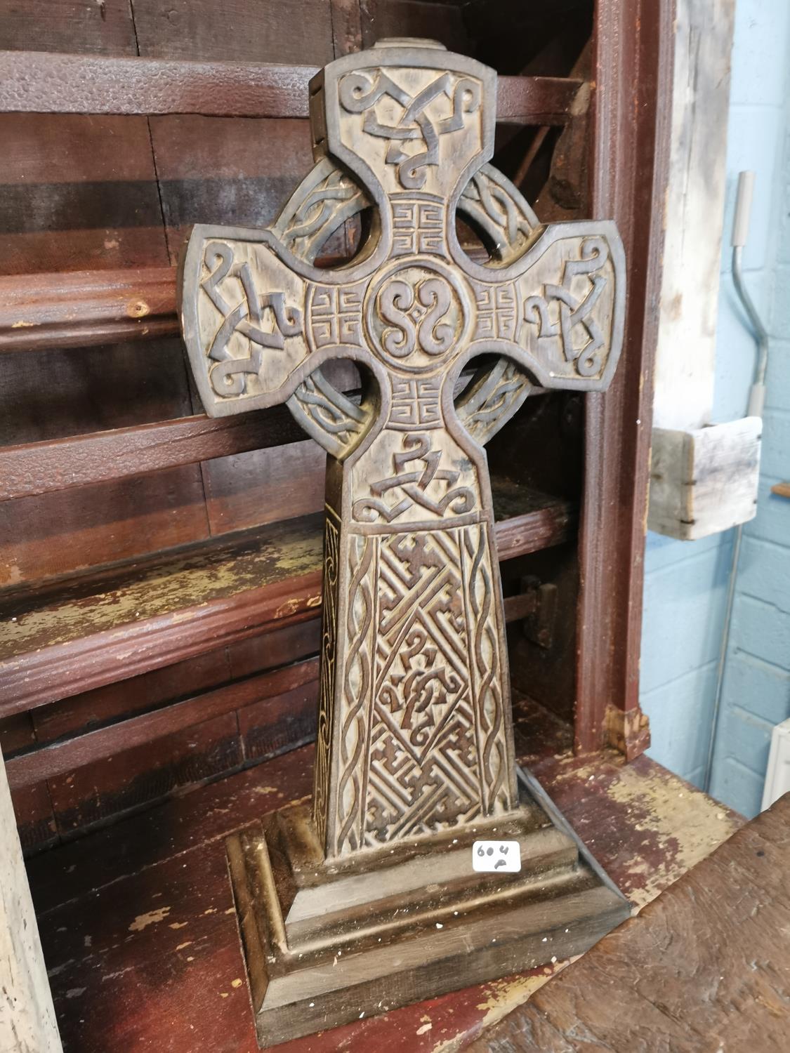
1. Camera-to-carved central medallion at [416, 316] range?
About 0.788 metres
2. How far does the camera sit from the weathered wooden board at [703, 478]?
About 1.167 metres
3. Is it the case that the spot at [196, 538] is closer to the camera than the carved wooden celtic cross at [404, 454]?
No
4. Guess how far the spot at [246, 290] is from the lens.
About 0.748 metres
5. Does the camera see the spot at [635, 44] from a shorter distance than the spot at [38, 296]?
No
